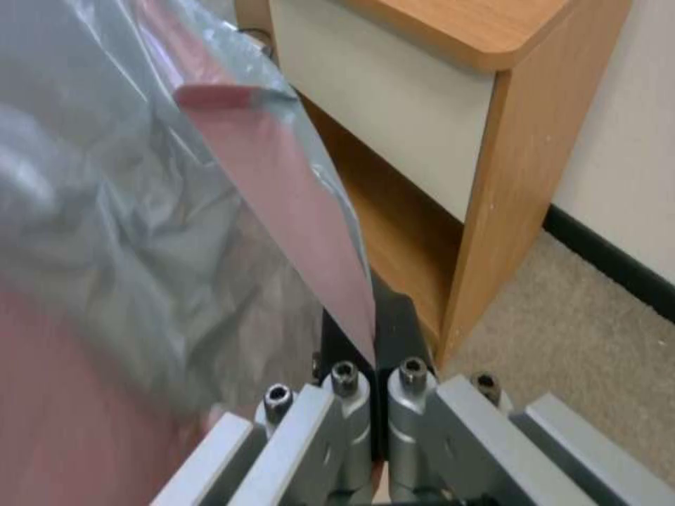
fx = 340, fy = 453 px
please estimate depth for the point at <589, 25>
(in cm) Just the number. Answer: 37.2
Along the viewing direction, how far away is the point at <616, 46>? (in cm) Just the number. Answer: 51.9
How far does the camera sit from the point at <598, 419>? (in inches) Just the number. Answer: 22.3
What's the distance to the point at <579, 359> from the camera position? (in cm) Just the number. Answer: 61.7
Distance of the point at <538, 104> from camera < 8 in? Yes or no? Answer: no
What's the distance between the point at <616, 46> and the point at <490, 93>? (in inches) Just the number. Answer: 14.9
